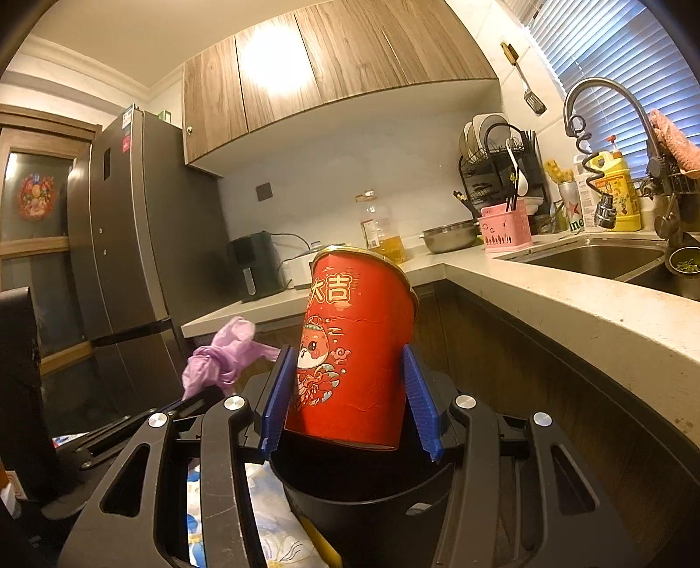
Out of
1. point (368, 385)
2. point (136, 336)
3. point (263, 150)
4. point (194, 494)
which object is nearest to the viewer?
point (368, 385)

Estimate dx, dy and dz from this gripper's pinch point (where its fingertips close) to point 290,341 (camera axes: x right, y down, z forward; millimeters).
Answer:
(-195, 151, 749)

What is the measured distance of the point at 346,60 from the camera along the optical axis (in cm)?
88.6

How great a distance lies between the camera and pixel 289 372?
0.10m

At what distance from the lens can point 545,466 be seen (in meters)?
0.04

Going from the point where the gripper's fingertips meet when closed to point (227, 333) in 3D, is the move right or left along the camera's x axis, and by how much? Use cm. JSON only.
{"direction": "left", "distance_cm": 10.0}

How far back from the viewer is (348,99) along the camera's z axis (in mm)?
932

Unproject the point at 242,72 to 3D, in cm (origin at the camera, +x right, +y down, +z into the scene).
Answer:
(-51.6, -104.1, 93.7)

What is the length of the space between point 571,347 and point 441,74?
1193mm

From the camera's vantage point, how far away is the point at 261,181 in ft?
4.49

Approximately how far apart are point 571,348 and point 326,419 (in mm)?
243

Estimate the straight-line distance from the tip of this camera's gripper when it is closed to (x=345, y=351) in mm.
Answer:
24

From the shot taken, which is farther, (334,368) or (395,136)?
(395,136)

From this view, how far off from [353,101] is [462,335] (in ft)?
3.30

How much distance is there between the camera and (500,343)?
46.8cm

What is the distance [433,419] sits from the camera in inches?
2.84

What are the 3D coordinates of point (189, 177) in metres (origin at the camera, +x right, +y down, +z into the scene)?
(-0.788, -0.537, 1.094)

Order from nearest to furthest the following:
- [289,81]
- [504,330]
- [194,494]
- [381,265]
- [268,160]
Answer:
[381,265] → [194,494] → [504,330] → [289,81] → [268,160]

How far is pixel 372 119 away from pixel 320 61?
0.41 meters

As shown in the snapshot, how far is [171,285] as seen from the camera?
90.6 cm

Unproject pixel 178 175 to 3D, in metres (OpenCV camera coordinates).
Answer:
(-0.798, -0.519, 1.010)

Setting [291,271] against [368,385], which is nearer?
[368,385]

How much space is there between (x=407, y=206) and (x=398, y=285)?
50.00 inches

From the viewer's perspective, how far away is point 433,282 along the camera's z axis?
2.573ft

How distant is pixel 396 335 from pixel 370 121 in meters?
1.38

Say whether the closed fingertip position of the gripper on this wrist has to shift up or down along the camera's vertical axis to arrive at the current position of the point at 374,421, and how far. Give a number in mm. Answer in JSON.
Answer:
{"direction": "down", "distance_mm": 18}
